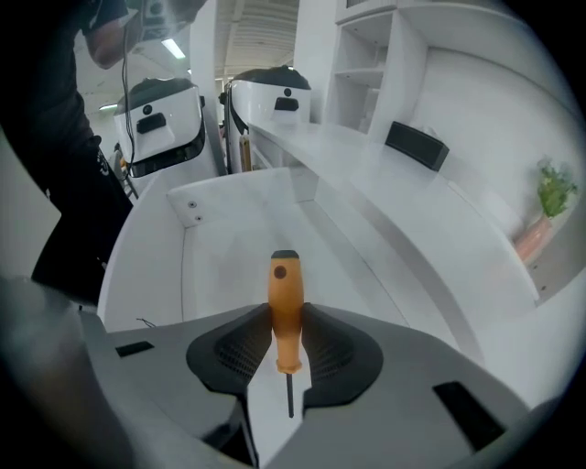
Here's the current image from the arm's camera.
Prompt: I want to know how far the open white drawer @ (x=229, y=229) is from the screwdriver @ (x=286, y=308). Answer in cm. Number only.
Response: 19.1

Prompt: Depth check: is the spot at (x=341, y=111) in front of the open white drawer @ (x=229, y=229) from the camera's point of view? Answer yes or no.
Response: no

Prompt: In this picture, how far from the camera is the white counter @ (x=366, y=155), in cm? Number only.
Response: 22.5

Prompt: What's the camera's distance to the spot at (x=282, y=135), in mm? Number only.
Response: 258

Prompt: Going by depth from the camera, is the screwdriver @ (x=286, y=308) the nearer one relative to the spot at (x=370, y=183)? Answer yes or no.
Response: yes

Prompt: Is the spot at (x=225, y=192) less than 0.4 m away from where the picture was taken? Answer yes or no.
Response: yes

